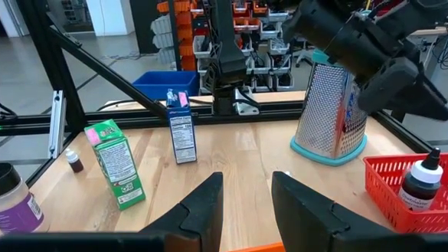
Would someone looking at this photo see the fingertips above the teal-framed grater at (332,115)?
no
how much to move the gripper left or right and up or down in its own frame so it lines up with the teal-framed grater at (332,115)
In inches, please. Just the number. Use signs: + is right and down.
[7.0, 2.2]
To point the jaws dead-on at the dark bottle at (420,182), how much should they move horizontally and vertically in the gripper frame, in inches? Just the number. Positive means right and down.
[8.8, 3.7]
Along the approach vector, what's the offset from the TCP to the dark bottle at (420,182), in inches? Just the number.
6.2
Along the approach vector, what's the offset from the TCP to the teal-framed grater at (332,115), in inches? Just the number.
12.4
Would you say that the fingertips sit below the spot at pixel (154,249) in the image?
no
